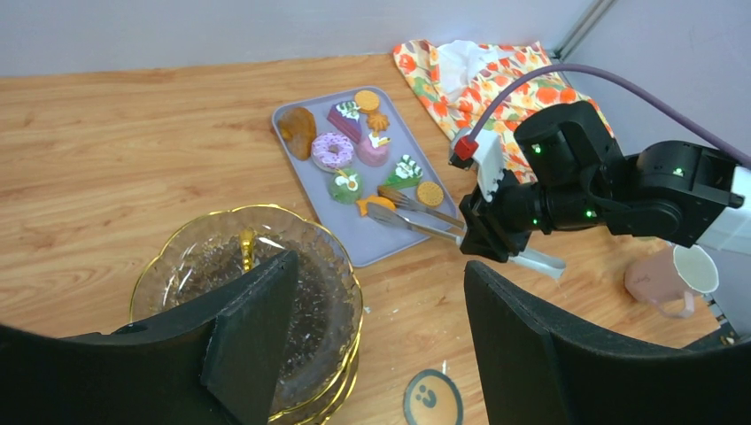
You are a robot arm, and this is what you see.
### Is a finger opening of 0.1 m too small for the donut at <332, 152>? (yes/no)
no

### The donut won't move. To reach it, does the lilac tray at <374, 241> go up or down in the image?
up

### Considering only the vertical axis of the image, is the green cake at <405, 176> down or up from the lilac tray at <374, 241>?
up

